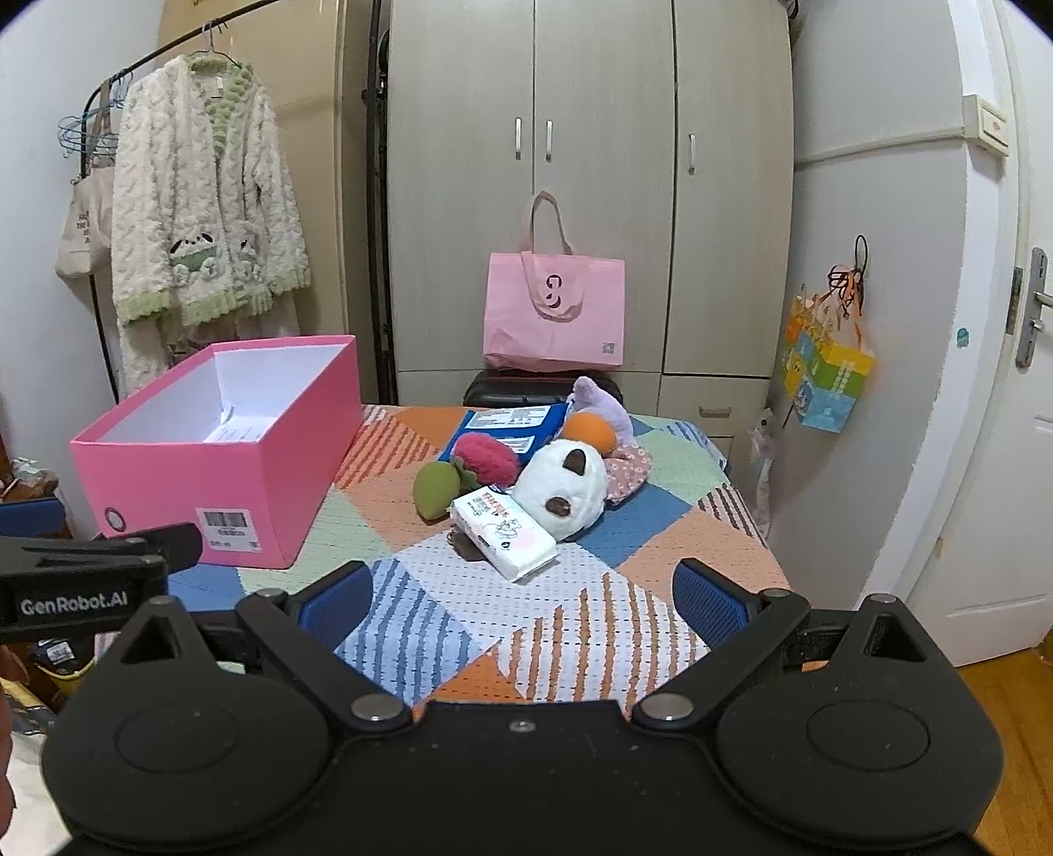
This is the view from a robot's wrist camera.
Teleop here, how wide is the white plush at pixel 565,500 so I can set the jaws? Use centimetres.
Approximately 7.0 cm
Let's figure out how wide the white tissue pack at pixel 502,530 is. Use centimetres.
Approximately 4.6 cm
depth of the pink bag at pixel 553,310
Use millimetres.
Approximately 1077 mm
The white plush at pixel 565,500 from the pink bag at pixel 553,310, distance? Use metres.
Approximately 0.803 m
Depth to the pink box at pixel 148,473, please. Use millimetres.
Approximately 295 mm
